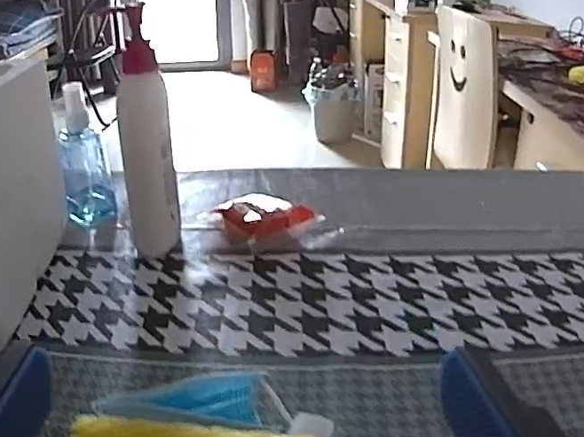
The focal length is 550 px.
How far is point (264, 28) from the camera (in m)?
3.656
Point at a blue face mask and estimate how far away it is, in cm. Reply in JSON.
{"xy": [200, 396], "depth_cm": 25.8}
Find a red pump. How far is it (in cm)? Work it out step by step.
Position in the image: (138, 58)
Edges: (140, 3), (140, 74)
Size in the image = 74 - 3 = 71 px
True size ≈ 5.2 cm
Distance = focal length × true size / size in the image = 550 × 5.2 / 71 = 40.3 cm
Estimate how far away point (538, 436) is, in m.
0.076
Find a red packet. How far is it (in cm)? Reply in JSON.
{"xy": [266, 219], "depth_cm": 43.9}
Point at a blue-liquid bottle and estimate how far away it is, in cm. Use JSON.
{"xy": [84, 175], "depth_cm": 47.7}
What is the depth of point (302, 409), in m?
0.291
